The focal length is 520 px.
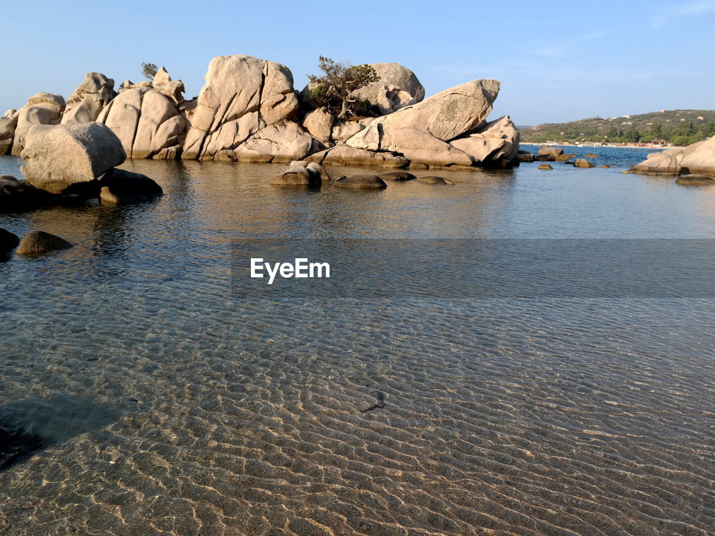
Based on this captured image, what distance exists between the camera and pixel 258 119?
48375 millimetres

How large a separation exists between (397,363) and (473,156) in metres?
41.3

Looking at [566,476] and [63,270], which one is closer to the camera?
[566,476]

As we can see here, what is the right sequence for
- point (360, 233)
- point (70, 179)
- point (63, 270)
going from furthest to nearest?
point (70, 179), point (360, 233), point (63, 270)

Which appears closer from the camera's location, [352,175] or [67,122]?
[352,175]

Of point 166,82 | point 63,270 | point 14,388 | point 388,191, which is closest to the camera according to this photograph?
point 14,388

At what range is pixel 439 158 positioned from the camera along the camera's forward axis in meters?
44.9

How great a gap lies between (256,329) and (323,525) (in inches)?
183

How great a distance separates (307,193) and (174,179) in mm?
9708

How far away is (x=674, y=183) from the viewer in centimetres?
4151

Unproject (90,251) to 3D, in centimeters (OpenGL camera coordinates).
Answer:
(-691, 44, -1350)

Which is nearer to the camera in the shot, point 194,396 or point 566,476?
point 566,476

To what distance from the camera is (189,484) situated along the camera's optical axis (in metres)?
4.81

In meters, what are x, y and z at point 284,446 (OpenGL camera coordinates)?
(-0.76, -1.86, -5.46)

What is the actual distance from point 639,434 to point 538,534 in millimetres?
2294

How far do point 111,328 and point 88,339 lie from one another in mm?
507

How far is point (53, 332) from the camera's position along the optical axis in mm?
8116

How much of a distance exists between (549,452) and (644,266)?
10093 millimetres

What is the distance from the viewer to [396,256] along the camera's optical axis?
1412 cm

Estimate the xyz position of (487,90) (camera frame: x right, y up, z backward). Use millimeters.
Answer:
(11736, 16135, -47683)

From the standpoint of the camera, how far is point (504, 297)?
35.2 ft

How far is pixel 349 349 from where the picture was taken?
8.02 meters

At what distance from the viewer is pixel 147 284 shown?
10.9 metres
